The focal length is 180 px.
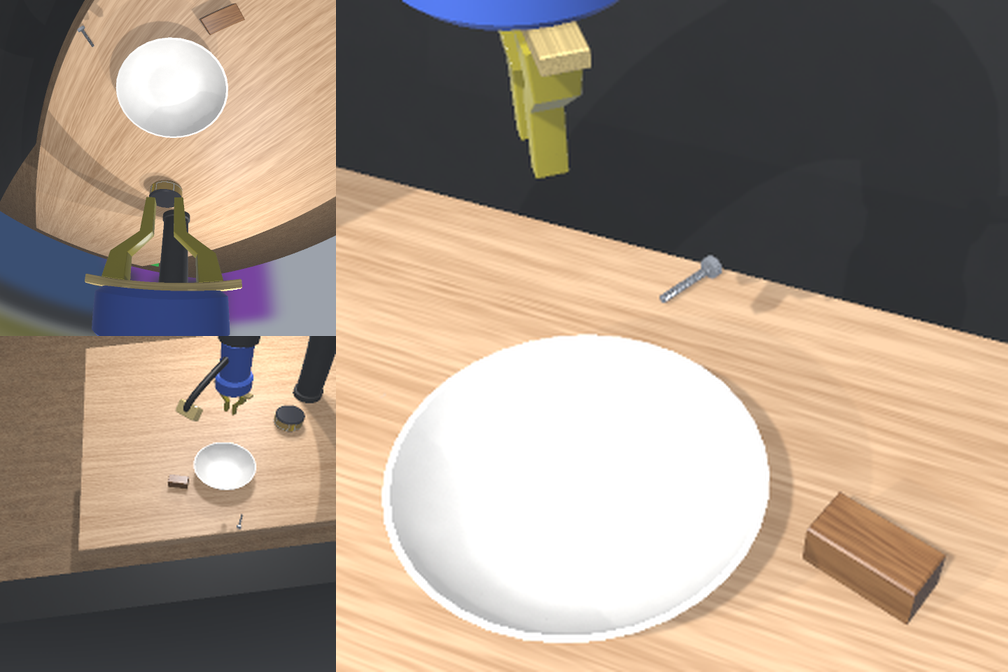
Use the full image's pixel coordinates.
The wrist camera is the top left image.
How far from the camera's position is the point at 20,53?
425 millimetres

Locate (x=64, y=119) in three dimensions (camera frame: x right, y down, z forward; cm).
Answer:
(-21.9, -10.0, 33.5)

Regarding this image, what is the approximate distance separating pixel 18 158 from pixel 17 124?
36.2 centimetres

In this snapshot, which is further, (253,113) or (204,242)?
(204,242)

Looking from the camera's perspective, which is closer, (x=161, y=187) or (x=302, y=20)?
(x=302, y=20)

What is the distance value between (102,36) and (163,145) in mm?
237

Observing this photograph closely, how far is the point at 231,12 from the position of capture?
0.160 meters

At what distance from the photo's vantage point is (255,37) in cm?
19.5

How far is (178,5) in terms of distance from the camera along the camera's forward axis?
0.580 feet

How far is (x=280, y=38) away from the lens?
0.187 metres

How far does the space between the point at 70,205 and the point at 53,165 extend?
8.97 inches

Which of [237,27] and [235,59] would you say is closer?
[237,27]

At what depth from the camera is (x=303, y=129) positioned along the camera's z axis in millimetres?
299

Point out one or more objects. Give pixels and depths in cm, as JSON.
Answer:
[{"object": "block", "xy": [222, 18], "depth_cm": 16.8}, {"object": "can", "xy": [165, 193], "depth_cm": 43.4}, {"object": "bolt", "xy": [85, 35], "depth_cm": 20.5}, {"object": "bowl", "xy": [171, 87], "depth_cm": 27.2}]

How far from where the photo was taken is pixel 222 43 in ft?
0.697

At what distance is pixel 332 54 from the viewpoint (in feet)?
0.569

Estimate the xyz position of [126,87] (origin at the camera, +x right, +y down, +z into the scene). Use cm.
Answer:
(-6.5, -12.3, 25.8)

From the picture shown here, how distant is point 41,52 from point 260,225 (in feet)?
3.897
